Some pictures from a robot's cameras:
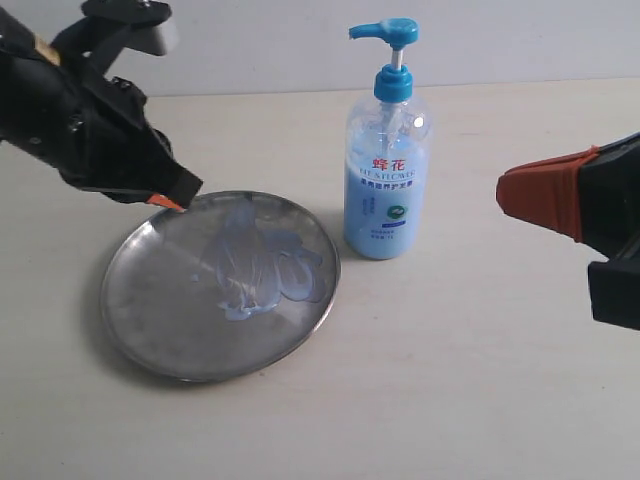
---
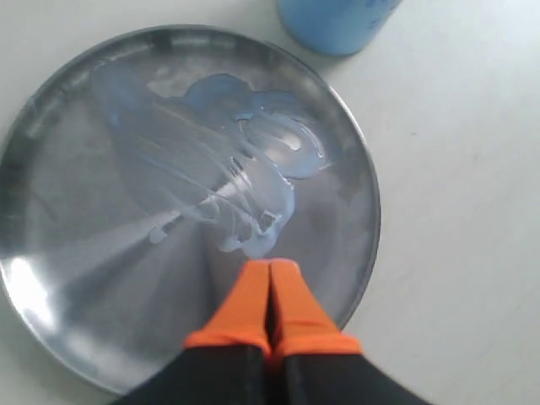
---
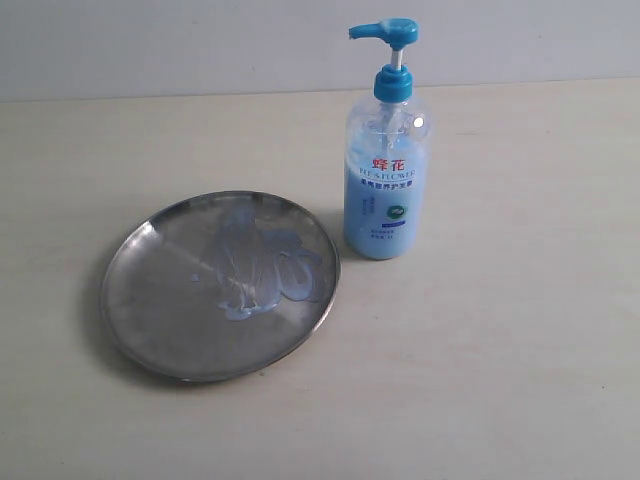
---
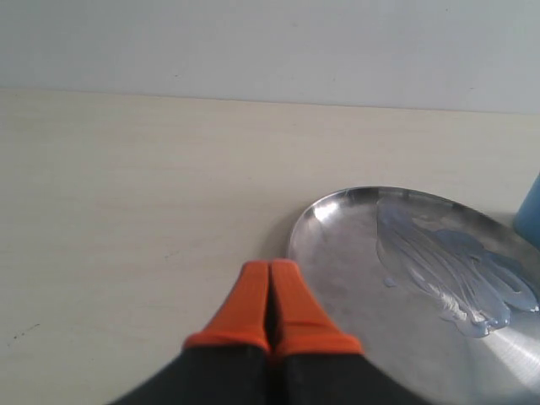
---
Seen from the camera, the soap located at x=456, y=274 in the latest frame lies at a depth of 0.387 metres.
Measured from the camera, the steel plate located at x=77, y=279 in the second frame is 0.283 metres away.
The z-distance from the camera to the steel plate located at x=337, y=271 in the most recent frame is 0.374 metres.
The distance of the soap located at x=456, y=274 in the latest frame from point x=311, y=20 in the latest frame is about 0.411 metres.
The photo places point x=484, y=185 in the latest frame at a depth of 0.530 metres.
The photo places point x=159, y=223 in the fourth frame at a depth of 0.402 metres.
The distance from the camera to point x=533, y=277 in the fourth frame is 0.394 metres.
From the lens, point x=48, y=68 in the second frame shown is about 0.301 metres away.
